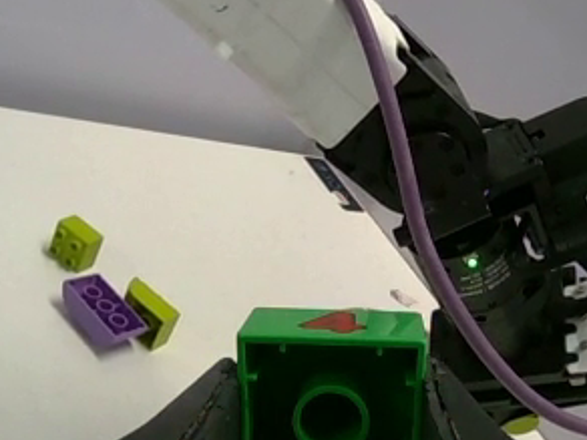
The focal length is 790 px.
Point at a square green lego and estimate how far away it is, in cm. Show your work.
Location: (149, 306)
Edge pixels: (125, 296), (170, 336)
Apparent size = √((170 − 125)² + (336 − 296)²) = 60 px
True size ≈ 4.5 cm
Depth = focal length × true size ÷ apparent size = 790 × 4.5 ÷ 60 = 59.2 cm
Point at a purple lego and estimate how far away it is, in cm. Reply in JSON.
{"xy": [99, 312], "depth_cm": 57.1}
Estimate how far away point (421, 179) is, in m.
0.359
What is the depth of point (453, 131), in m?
0.351
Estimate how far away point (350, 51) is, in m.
0.320
